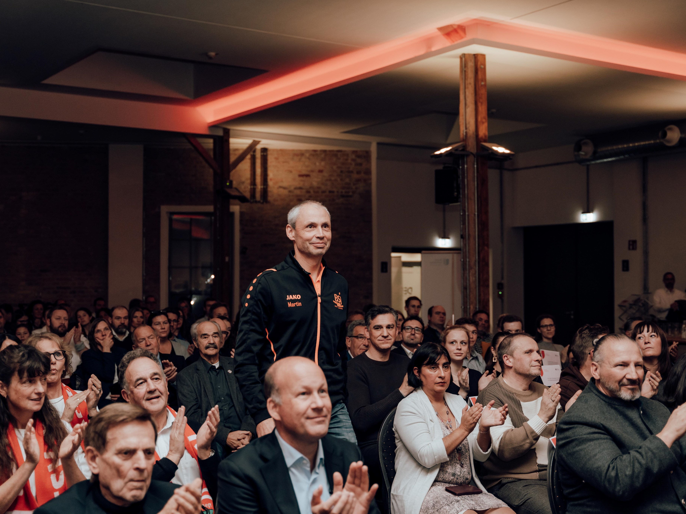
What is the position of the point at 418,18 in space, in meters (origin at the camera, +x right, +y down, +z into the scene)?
(0.64, -2.03, 6.18)

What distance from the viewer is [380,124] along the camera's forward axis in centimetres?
1037

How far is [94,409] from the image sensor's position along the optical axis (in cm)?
329

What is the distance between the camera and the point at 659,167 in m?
10.7

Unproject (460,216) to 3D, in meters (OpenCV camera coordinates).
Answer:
(1.48, -0.51, 9.18)

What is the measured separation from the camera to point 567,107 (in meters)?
9.04

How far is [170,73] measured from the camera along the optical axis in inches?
346

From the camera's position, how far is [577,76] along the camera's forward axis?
7495mm

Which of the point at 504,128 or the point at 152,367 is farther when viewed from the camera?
the point at 504,128

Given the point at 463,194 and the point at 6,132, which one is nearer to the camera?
the point at 463,194

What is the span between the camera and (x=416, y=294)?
1215 centimetres

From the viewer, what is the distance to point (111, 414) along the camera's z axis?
6.07 ft

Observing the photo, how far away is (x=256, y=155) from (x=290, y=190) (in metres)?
0.76

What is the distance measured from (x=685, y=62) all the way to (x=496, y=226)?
18.7 feet

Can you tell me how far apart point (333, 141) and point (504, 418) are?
28.1 feet

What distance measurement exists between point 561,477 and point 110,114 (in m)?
7.82

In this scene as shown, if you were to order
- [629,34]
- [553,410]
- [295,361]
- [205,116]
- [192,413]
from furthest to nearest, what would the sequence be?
[205,116] > [629,34] > [192,413] > [553,410] > [295,361]

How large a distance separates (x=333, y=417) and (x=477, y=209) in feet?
15.0

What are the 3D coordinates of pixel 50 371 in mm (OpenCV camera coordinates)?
(-1099, 431, 2700)

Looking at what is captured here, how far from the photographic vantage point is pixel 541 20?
623 cm

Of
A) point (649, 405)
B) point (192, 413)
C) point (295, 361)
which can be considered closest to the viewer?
point (295, 361)

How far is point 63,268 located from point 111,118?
3.38m
